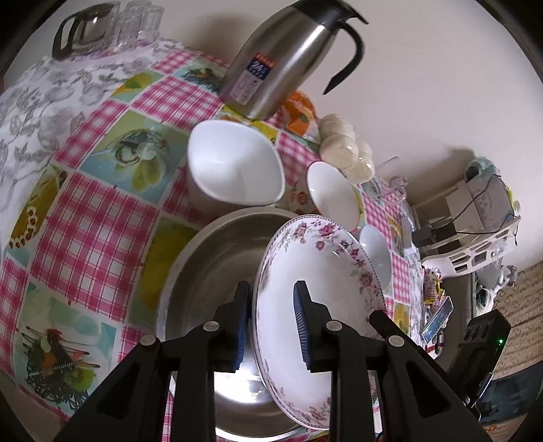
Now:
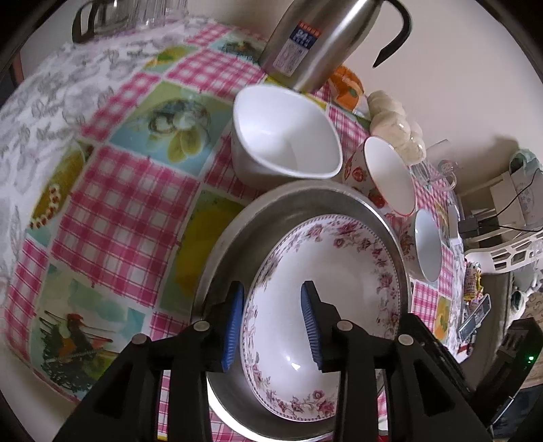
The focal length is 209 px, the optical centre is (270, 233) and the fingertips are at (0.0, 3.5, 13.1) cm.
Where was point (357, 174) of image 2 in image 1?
[301, 198]
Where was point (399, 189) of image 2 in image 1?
[342, 208]
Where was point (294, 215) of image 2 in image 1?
[238, 241]
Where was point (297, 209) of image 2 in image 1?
[241, 233]
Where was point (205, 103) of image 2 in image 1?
[166, 134]
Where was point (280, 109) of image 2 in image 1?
[231, 141]
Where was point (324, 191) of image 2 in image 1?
[268, 216]
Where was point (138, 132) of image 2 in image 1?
[106, 161]
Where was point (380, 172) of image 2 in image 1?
[323, 194]
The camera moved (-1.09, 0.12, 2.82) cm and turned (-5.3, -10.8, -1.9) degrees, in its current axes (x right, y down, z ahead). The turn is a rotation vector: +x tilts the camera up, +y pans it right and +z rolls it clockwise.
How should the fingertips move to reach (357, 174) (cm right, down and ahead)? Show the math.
Same point in image 1: (301, 198)
Lens distortion: too large to triangulate
Depth ≈ 22.1 cm
Right of the camera ≈ 10.1 cm
Down from the camera ≈ -6.9 cm
Offset = (right, down, depth) - fingertips = (10.1, -6.9, 22.1) - (0.0, 3.5, 13.1) = (10.1, -10.4, 9.0) cm
If I closed now, would that point be between the fingertips? no
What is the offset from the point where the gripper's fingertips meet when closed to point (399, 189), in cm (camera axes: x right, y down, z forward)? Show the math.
Same point in image 1: (342, 208)
Lens distortion: too large to triangulate
Depth ≈ 26.1 cm
Right of the camera ≈ 19.0 cm
Down from the camera ≈ -6.5 cm
Offset = (right, down, depth) - fingertips = (19.0, -6.5, 26.1) - (0.0, 3.5, 13.1) = (19.0, -10.0, 13.0) cm
If I closed now, would that point be between the fingertips? no
